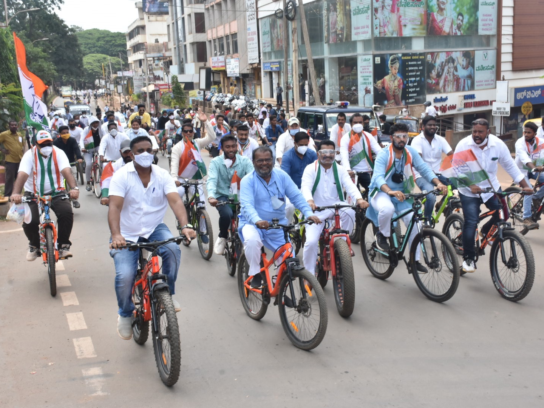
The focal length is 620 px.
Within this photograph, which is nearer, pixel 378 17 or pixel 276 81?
pixel 378 17

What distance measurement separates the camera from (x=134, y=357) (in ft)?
18.0

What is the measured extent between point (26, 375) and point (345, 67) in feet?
107

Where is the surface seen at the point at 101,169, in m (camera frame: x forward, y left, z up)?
(14.53, 4.00, 0.81)

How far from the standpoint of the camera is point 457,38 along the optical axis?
36.5m

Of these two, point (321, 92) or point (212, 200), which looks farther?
point (321, 92)

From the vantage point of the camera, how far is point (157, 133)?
696 inches

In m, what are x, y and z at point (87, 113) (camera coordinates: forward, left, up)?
(29.45, 8.76, 4.31)

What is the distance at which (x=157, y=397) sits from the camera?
4.72 metres

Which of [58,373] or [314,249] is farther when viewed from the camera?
[314,249]

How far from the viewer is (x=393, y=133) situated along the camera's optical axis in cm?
749

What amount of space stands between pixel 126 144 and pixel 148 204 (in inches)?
150

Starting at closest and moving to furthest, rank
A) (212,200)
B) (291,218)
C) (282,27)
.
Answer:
(212,200)
(291,218)
(282,27)

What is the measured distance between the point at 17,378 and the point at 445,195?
17.4 feet

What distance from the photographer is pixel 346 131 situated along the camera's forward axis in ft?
41.6

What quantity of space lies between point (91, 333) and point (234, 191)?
9.11 ft

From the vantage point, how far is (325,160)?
22.8 ft

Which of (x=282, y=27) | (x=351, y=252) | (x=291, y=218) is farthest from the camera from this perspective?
(x=282, y=27)

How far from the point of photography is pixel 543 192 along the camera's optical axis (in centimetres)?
938

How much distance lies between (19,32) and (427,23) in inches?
2170

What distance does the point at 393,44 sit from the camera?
111ft

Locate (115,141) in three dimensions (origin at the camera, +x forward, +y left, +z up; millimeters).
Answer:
(13008, 3278, 1304)

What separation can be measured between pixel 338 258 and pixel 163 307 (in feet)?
6.87
